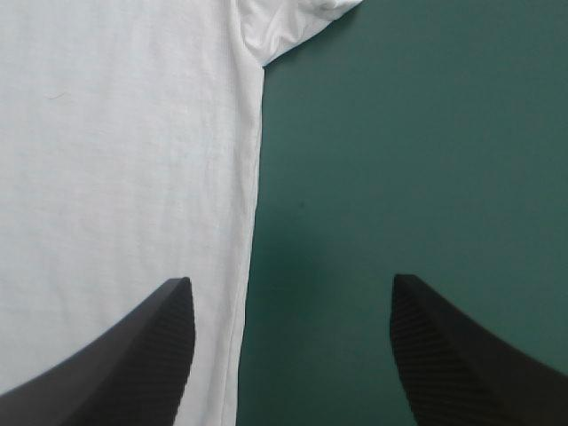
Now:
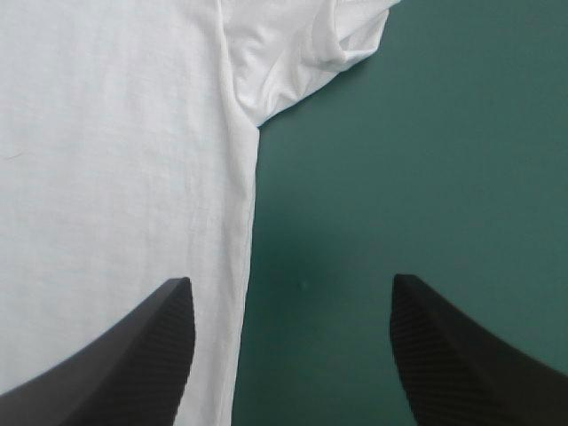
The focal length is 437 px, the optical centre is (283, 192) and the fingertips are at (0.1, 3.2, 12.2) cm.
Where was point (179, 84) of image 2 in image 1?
[195, 34]
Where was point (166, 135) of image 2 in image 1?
[184, 76]
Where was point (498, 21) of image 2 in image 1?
out of view
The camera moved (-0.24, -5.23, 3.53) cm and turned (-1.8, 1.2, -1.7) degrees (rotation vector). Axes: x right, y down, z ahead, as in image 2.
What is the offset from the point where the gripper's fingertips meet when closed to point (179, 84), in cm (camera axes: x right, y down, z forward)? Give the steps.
Same point in image 1: (195, 34)
Lens distortion: small
Without the rotation = (195, 34) rotated by (1.8, -1.2, 1.7) degrees = (189, 15)
Parallax in y = 15 - 84 = -69 px
Pixels from centre = 15 - 192 = -177 px
Depth = (focal length * move down - pixels from centre * move ahead) / parallax = (437 * (-5.23) - (-177) * 3.53) / (-69) = (-2285.51 - (-624.81)) / (-69) = -1660.7 / (-69) = 24.1 cm
Right of the camera = (x - centre x) * depth / focal length = (179 - 283) * 24.1 / 437 = -5.7 cm
Down from the camera = (y - centre y) * depth / focal length = (84 - 192) * 24.1 / 437 = -6.0 cm
Offset = (right, down, depth) - fingertips = (-5.7, -6.0, 24.1) - (0.1, 3.2, 12.2) = (-5.8, -9.2, 11.9) cm
Would the fingertips close on that exact spot? no
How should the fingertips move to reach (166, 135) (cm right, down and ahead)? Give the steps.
Same point in image 1: (184, 76)
Lens distortion: small
Without the rotation = (184, 76) rotated by (1.8, -1.2, 1.7) degrees = (177, 57)
Parallax in y = 57 - 135 = -78 px
Pixels from centre = 57 - 192 = -135 px
Depth = (focal length * move down - pixels from centre * move ahead) / parallax = (437 * (-5.23) - (-135) * 3.53) / (-78) = (-2285.51 - (-476.55)) / (-78) = -1808.96 / (-78) = 23.2 cm
Right of the camera = (x - centre x) * depth / focal length = (166 - 283) * 23.2 / 437 = -6.2 cm
Down from the camera = (y - centre y) * depth / focal length = (135 - 192) * 23.2 / 437 = -3.0 cm
Offset = (right, down, depth) - fingertips = (-6.2, -3.0, 23.2) - (0.1, 3.2, 12.2) = (-6.3, -6.2, 11.0) cm
Would the fingertips close on that exact spot? no
